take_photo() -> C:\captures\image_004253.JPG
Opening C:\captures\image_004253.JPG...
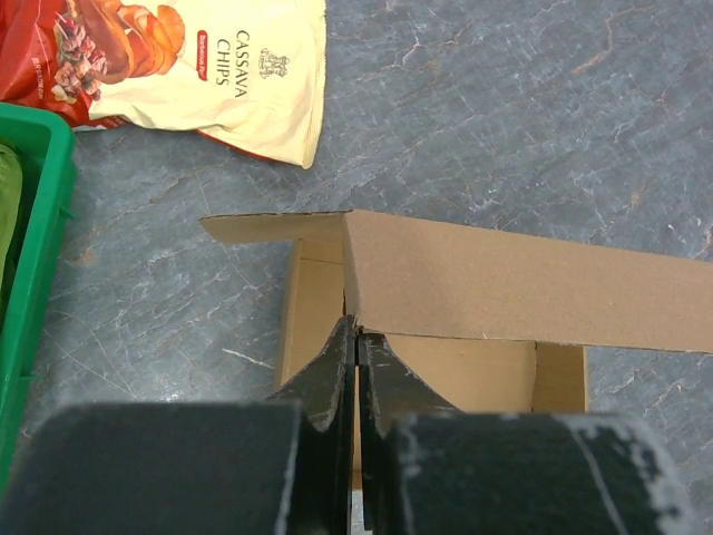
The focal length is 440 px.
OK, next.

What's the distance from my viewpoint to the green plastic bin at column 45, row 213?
roughly 11.6 in
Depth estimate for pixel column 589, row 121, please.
roughly 20.3 in
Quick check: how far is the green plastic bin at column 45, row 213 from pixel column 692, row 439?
roughly 25.2 in
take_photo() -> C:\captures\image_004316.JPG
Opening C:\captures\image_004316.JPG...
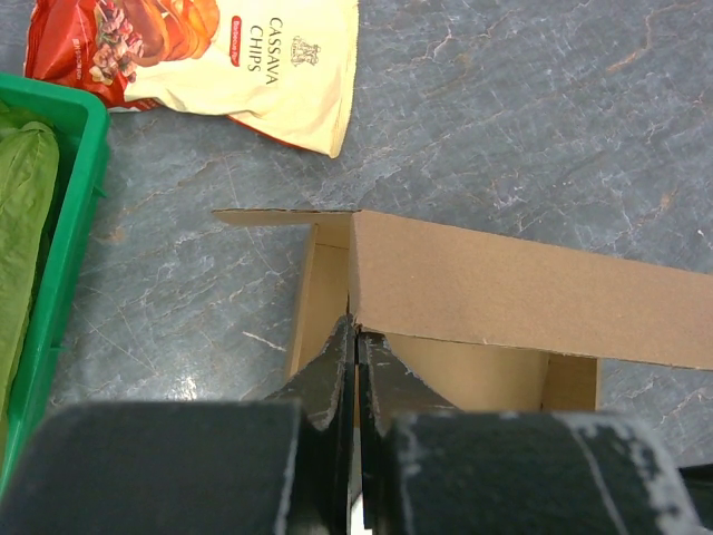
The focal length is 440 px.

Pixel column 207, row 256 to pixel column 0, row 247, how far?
roughly 5.5 in
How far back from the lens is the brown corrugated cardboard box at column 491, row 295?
roughly 5.7 in
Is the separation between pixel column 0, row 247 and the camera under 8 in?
no
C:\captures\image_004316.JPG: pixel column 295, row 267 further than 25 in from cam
no
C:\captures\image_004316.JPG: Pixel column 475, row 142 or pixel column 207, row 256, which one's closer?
pixel column 207, row 256
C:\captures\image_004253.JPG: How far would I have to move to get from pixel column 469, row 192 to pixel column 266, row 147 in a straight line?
roughly 8.3 in
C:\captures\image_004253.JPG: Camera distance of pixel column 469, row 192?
roughly 17.9 in
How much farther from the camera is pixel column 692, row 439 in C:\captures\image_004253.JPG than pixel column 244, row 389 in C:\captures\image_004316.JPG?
4.1 in
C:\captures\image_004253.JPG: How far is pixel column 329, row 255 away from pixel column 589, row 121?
roughly 14.5 in
